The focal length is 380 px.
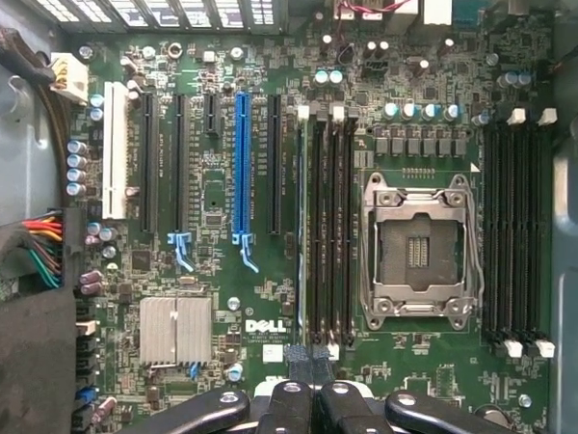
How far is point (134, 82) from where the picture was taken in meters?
0.241

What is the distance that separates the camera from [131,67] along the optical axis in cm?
24.6

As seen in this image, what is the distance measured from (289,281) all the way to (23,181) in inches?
6.75

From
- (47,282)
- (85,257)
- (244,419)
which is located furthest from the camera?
(85,257)

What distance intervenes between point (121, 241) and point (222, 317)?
0.084 metres

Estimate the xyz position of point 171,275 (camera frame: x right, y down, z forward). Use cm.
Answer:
(-7.8, 3.9, 25.2)

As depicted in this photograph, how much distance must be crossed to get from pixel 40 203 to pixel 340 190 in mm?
189

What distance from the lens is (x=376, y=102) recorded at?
25.4cm

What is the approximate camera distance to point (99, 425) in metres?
0.249

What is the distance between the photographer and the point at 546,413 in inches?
10.04

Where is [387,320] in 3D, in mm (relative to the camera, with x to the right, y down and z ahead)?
(66, 69, 253)

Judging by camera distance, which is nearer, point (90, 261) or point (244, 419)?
point (244, 419)

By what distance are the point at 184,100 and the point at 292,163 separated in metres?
0.080

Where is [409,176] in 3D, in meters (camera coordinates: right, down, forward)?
(0.081, -0.027, 0.254)

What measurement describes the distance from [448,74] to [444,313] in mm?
160

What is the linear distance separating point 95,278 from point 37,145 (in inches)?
3.56

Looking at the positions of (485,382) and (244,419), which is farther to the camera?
(485,382)

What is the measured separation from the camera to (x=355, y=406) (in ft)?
0.326

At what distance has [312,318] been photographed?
249 mm

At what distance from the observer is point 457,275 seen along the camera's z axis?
0.252 meters

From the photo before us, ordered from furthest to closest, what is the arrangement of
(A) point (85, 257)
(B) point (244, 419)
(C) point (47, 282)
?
(A) point (85, 257) > (C) point (47, 282) > (B) point (244, 419)

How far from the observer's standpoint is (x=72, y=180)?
24.3cm
